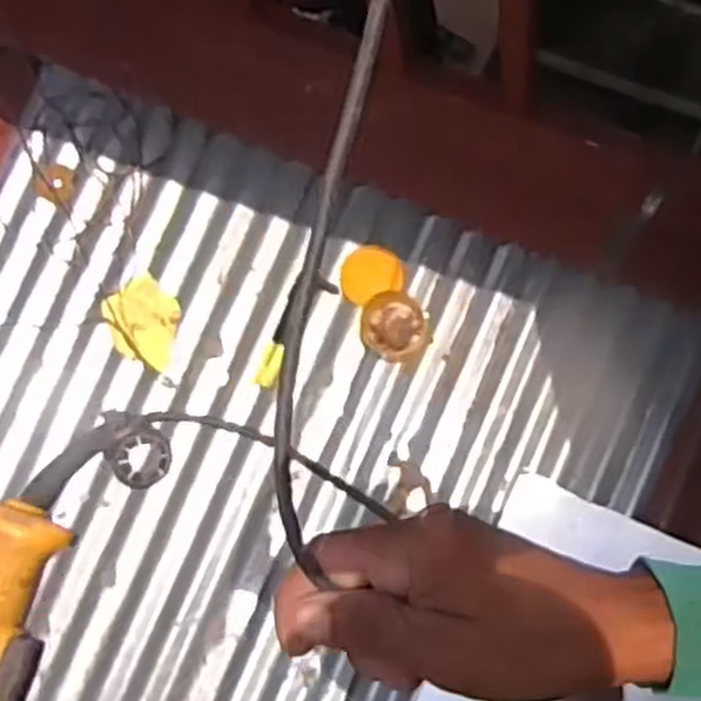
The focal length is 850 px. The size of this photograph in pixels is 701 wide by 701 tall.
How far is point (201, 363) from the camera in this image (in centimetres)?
175.5

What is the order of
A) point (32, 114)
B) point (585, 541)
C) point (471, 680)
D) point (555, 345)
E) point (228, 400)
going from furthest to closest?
point (32, 114) > point (228, 400) > point (555, 345) > point (585, 541) > point (471, 680)

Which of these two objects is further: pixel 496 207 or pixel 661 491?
pixel 496 207

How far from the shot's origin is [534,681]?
30.1 centimetres

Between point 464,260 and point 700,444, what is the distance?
564 mm

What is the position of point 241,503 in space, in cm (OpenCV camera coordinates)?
(-20.5, 30.2, 169.0)

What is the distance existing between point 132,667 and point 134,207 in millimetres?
921

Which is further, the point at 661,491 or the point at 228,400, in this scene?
the point at 228,400

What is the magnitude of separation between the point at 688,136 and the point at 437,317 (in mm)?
1339

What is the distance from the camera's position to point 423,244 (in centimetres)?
168.1

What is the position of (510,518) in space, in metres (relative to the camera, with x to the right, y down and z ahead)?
(0.288, 0.303, 1.486)

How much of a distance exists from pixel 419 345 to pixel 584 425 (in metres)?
0.348

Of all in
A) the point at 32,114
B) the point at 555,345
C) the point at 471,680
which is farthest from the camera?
the point at 32,114

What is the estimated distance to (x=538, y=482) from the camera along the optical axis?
1511 millimetres

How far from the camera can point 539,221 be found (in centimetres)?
160.0

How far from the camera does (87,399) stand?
1.792 metres

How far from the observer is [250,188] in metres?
1.865

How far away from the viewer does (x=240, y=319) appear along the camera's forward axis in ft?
5.826

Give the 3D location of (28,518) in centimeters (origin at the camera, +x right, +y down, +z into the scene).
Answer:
(-16.3, 9.0, 47.2)

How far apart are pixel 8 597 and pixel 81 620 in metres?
1.359

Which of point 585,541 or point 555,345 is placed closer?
point 585,541

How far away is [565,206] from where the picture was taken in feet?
5.174

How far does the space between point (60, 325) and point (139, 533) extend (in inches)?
17.81
